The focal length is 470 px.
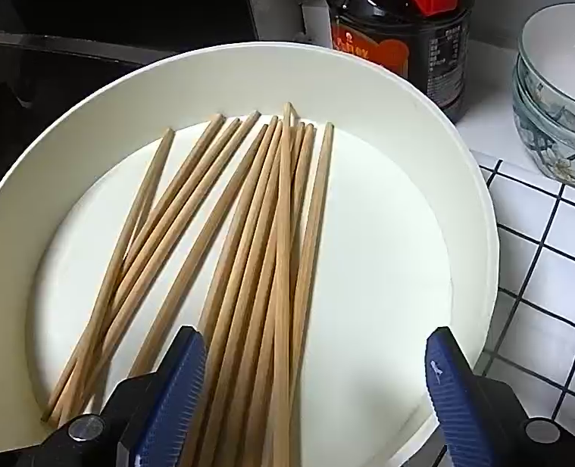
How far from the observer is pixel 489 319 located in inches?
6.45

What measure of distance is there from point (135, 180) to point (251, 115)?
95 millimetres

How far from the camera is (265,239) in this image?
268 mm

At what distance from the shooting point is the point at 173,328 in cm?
24.8

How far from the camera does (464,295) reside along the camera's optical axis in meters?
0.20

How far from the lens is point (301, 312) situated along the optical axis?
0.24 m

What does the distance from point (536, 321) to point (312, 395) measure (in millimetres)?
135

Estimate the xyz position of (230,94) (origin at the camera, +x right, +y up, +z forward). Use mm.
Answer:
(-41, 98, 318)

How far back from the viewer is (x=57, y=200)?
0.30 metres

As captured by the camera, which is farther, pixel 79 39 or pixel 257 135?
pixel 79 39

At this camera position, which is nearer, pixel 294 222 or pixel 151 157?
pixel 294 222

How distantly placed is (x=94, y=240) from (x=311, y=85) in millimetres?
176

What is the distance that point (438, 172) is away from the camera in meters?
0.24

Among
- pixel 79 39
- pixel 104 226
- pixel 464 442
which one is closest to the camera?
pixel 464 442

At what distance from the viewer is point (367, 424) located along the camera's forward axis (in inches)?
8.00

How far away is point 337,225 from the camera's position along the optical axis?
0.880 ft

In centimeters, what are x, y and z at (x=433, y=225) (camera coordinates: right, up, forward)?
(8.2, 0.4, 25.5)

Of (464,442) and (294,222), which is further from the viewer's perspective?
(294,222)

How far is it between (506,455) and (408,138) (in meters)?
0.21

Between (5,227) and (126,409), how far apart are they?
237 mm

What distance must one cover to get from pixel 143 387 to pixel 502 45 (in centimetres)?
36.1

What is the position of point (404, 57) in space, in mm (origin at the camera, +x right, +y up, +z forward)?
(72, 110, 271)

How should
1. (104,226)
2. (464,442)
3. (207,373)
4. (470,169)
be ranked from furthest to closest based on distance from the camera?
(104,226)
(207,373)
(470,169)
(464,442)
